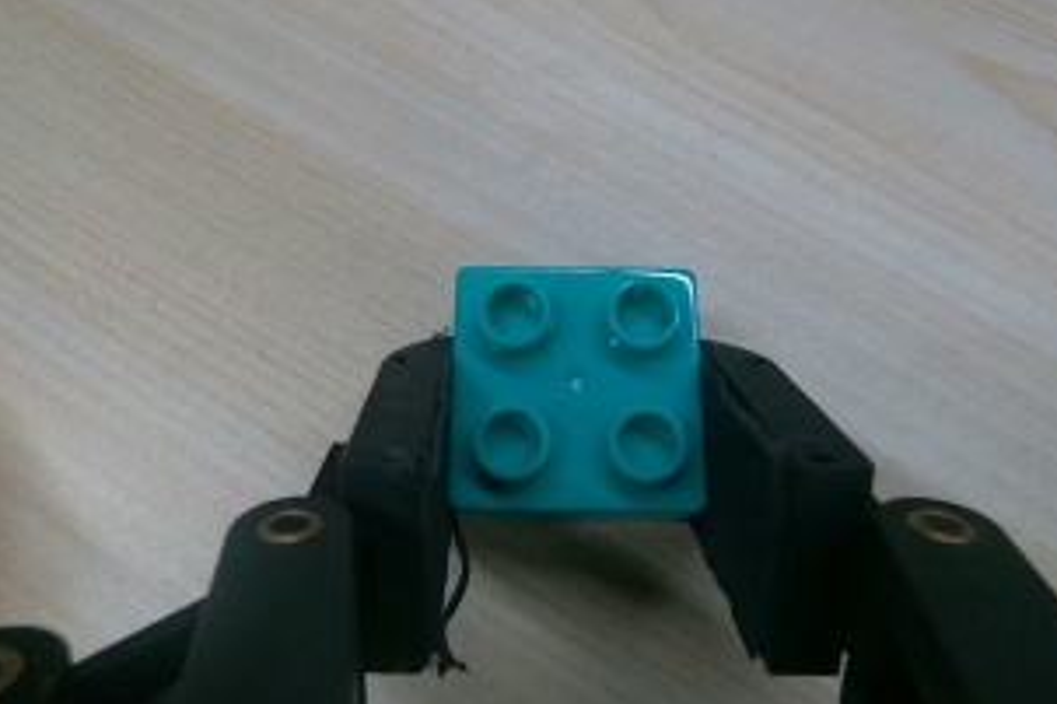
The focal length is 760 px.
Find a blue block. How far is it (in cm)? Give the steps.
Position in the image: (575, 411)
Edge pixels: (575, 512), (580, 270)
Size in the image = √((580 - 575)² + (512 - 270)²) = 242 px
Physical size ≈ 2.8 cm
Distance from the camera = focal length × physical size / size in the image = 760 × 2.8 / 242 = 8.8 cm
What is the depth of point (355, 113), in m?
0.132
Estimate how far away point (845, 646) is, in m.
0.073
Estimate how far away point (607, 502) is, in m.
0.084
